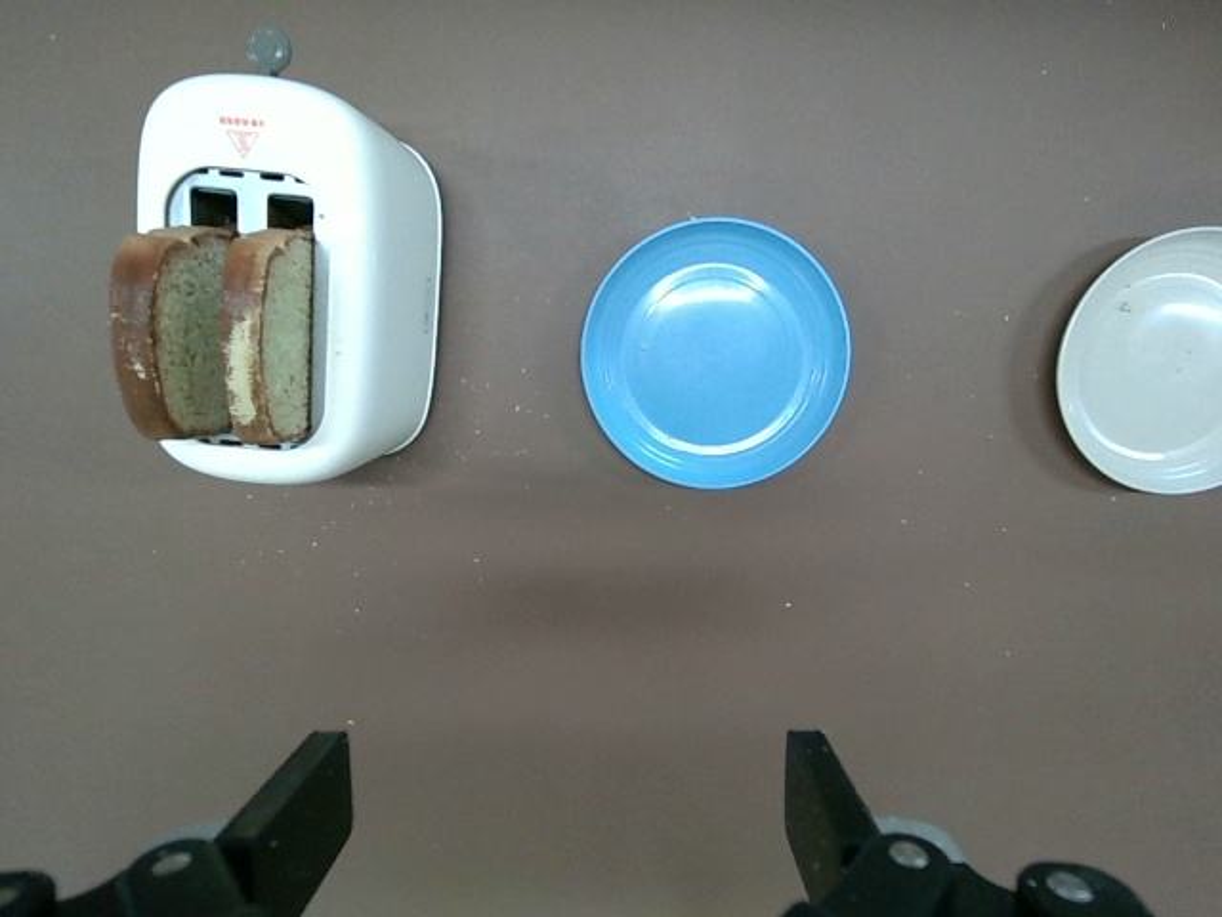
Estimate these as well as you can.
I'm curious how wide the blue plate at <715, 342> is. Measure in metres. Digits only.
0.198
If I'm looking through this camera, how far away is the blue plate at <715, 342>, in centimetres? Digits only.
56.0
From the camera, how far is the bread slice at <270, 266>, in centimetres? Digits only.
34.1
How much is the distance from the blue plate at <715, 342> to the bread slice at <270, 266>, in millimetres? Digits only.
321
